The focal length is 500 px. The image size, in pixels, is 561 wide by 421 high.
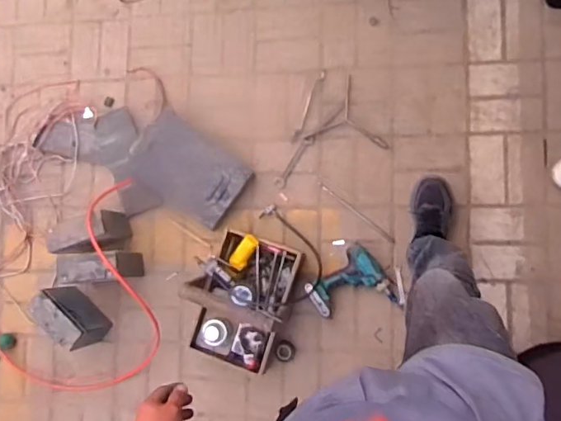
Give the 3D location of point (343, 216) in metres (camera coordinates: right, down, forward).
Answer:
(0.176, 0.017, 1.407)

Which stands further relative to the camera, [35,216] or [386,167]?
[35,216]

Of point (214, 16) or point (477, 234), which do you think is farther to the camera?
point (214, 16)

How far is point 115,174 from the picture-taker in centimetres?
153.3

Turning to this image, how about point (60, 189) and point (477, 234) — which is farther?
point (60, 189)

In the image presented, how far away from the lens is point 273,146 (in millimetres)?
1438

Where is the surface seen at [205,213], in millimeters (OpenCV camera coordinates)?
(-211, 8, 1399)

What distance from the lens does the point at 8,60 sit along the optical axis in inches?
63.77

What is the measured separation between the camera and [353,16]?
144.3 centimetres

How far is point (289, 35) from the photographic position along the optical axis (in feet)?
4.836

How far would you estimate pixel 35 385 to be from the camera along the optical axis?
1.485 m

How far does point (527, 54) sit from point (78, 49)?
4.372ft

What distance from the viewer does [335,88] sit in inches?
56.52

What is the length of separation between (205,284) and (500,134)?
2.904 ft

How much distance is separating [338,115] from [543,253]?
0.648 m

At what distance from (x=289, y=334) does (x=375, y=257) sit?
0.318 meters

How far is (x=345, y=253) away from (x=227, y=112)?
53.6cm

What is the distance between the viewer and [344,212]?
140.8 centimetres

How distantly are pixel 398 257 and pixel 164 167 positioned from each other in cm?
70.8

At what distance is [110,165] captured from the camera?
153.6cm

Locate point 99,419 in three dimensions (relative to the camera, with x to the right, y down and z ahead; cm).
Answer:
(-52.8, 61.0, 146.1)
